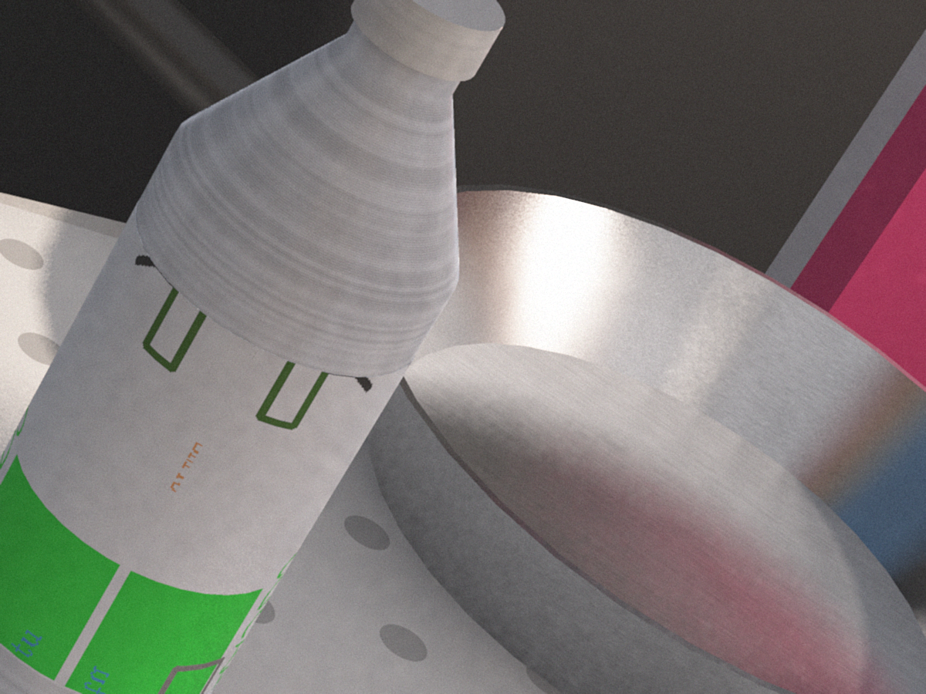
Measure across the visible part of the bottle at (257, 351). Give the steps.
Actual span ≈ 6.9 cm
Endpoints: (102, 267), (377, 417)
Span in the image = √((377 - 102)² + (417 - 267)²) = 313 px
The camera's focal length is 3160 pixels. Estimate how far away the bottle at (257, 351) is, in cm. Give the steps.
Depth = focal length × actual span / span in the image = 3160 × 6.9 / 313 = 69.7 cm
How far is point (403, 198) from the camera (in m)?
0.666
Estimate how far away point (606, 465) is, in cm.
94.7
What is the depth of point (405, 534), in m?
0.865
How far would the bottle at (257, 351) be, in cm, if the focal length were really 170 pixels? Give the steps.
Depth = focal length × actual span / span in the image = 170 × 6.9 / 313 = 3.7 cm
